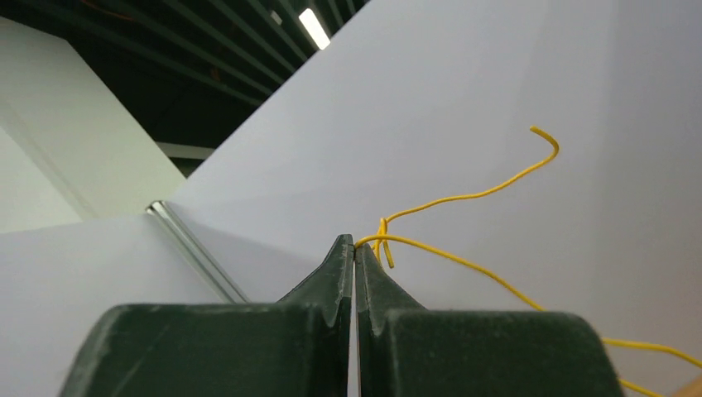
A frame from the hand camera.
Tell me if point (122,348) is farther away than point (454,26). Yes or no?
No

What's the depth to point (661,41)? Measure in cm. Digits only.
61.3

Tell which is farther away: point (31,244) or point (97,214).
point (97,214)

